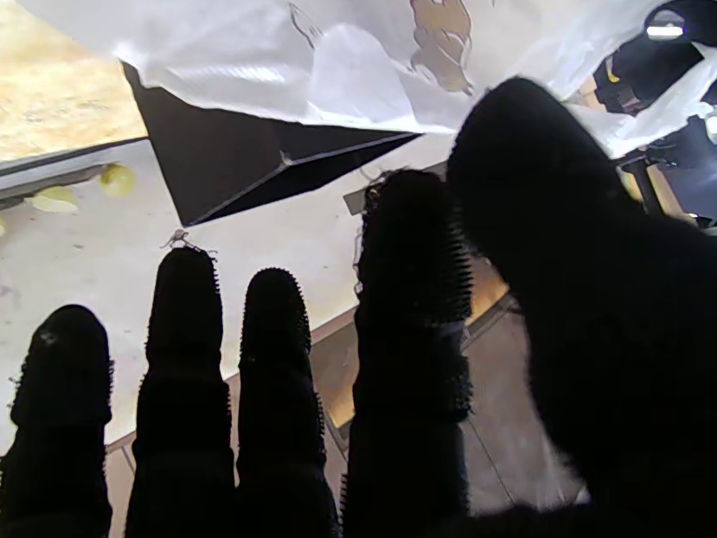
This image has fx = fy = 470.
Work out how far the surface at x=66, y=141 is from the camera's viewpoint. Answer in centimeters. Roughly is fine. Tell me briefly.

47 cm or so.

Work out how far the surface at x=118, y=186 is from the camera's viewpoint. Answer in centimeters. Roughly is fine. Tell me briefly.

56 cm or so.

Work out how far the surface at x=73, y=239 is from the camera's viewpoint. Answer in centimeters. Roughly is fine. Tell me briefly.

50 cm or so.

